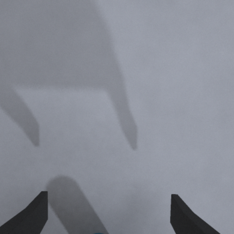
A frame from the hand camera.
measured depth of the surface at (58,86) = 8 inches.
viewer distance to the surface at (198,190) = 8 inches.
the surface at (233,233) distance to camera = 8 inches.
